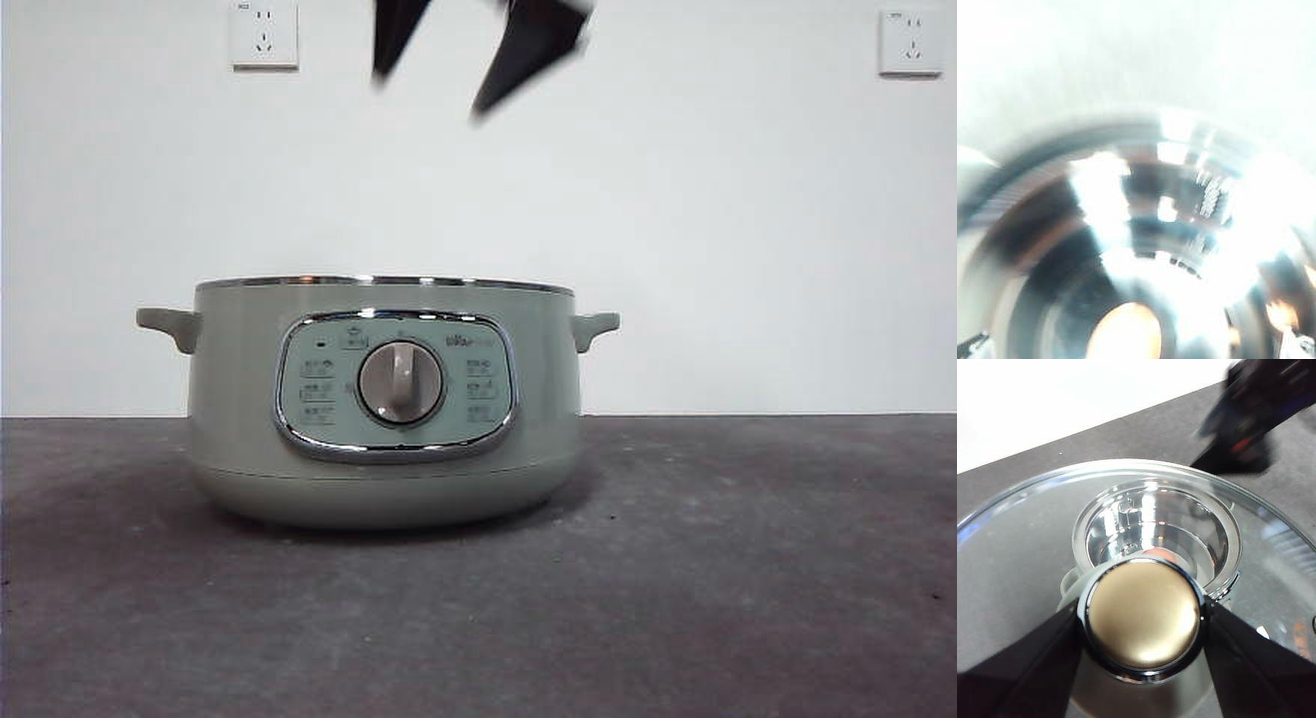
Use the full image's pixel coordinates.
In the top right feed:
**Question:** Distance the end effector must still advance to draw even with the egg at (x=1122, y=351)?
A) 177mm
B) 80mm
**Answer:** A

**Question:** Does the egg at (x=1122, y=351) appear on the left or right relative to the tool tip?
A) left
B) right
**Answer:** A

